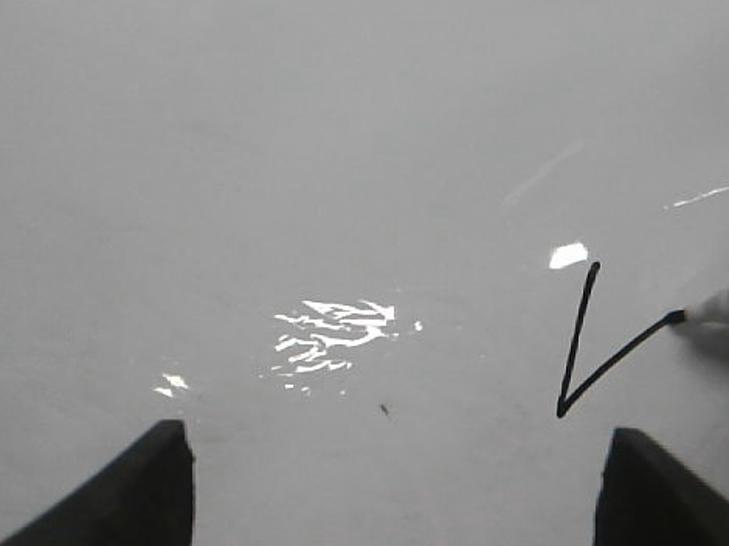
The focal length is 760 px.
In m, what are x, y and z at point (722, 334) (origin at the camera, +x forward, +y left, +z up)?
(0.266, -0.126, -0.022)

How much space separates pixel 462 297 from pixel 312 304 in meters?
0.047

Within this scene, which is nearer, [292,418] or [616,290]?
[292,418]

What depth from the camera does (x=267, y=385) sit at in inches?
8.44

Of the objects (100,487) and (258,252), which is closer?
(100,487)

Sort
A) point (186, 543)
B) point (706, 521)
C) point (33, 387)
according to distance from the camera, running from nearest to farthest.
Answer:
point (706, 521), point (186, 543), point (33, 387)

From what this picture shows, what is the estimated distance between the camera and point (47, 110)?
200mm

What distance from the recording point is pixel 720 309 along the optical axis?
0.255 meters

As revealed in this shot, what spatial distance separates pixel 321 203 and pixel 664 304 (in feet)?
0.408

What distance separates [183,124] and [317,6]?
5.3 cm

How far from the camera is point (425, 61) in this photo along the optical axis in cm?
23.3

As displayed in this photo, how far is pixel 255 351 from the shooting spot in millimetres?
214

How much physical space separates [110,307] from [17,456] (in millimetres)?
42

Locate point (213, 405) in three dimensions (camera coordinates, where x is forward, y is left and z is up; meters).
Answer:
(0.210, 0.041, -0.036)

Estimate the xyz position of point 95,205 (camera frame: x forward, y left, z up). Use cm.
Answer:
(20.3, 7.0, 1.8)

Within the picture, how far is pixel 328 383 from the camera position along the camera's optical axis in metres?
0.220

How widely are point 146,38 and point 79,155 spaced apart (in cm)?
3.6

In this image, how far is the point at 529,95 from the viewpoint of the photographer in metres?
0.244

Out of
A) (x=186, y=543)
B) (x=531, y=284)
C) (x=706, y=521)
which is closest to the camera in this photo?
(x=706, y=521)

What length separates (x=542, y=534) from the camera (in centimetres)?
24.0

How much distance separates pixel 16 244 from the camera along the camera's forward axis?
0.646 ft

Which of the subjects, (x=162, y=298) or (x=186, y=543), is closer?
(x=186, y=543)

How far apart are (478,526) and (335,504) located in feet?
0.151
